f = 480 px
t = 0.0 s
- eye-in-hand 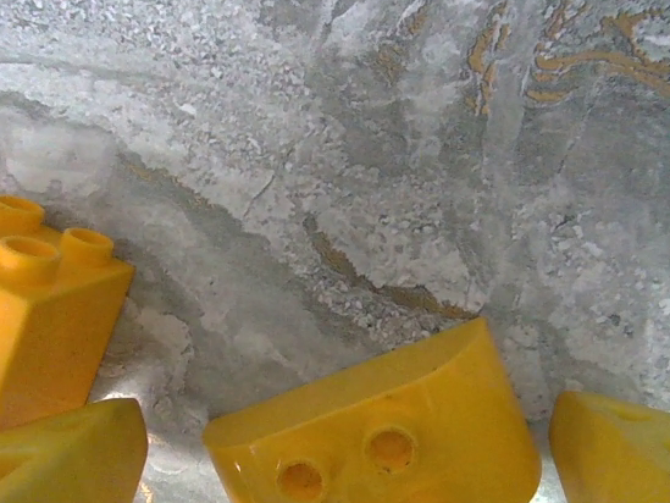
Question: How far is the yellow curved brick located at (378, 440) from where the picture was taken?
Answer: Approximately 8.3 centimeters

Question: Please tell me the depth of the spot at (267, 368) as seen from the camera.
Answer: Approximately 10.3 centimeters

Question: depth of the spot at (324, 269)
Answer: Approximately 9.9 centimeters

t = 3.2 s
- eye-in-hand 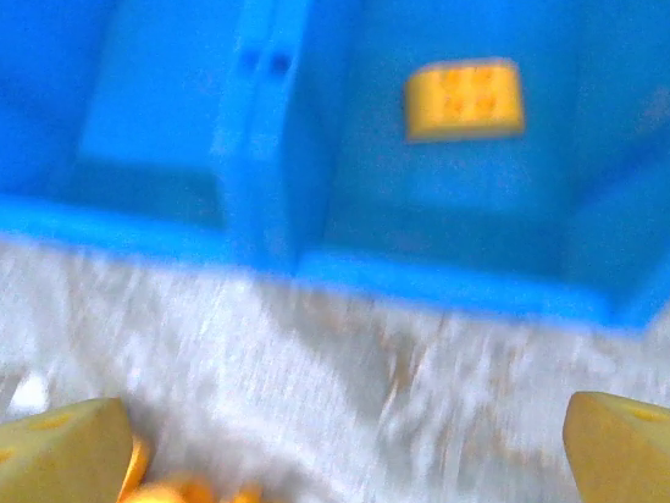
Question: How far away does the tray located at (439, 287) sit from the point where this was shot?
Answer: Approximately 19.3 centimeters

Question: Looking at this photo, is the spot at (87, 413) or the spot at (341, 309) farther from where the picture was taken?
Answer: The spot at (341, 309)

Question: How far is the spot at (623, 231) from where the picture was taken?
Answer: Approximately 18.4 centimeters

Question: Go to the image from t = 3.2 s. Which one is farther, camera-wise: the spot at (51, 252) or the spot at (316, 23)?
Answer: The spot at (51, 252)

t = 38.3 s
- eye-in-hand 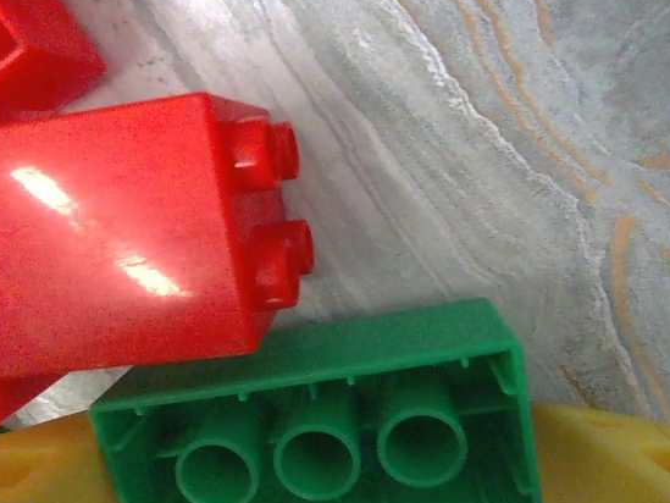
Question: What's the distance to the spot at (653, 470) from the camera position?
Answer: Approximately 6.2 centimeters

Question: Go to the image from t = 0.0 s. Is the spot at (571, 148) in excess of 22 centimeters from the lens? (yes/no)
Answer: No

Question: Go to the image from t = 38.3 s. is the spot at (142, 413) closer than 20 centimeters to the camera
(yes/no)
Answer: Yes

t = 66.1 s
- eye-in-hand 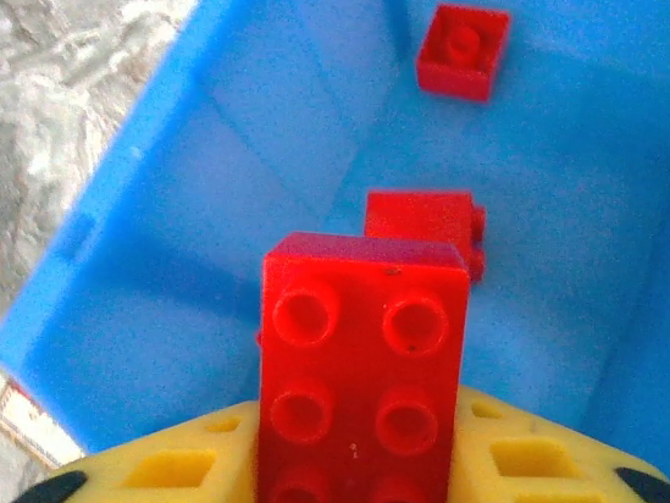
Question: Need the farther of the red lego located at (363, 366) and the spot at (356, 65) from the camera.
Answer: The spot at (356, 65)

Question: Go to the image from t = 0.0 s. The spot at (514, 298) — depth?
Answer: Approximately 9.6 centimeters

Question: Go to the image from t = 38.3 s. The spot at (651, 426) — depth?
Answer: Approximately 7.4 centimeters

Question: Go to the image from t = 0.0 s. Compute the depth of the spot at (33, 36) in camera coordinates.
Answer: Approximately 9.8 centimeters

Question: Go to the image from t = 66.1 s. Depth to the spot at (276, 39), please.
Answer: Approximately 13.9 centimeters

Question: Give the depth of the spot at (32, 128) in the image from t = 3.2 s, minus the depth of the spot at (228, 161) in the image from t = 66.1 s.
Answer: 11.4 centimeters

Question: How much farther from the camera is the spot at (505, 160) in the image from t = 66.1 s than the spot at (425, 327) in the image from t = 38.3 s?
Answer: 12.4 centimeters

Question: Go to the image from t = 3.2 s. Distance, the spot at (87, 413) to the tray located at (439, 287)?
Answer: Approximately 13.9 centimeters

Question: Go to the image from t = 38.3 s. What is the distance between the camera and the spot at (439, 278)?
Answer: Approximately 8.7 centimeters

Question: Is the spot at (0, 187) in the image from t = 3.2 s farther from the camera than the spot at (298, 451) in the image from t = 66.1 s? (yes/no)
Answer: Yes

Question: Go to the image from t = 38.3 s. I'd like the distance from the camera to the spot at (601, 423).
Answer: Approximately 7.6 centimeters

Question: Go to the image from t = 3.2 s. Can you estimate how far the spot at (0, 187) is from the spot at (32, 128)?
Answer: Approximately 3.7 centimeters

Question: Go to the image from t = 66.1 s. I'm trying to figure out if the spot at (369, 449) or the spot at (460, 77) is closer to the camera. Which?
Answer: The spot at (369, 449)

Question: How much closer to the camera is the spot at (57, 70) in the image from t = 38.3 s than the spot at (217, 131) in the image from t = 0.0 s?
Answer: 2.5 centimeters

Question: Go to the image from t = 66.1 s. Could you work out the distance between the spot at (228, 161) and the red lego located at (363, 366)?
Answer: Approximately 9.1 centimeters

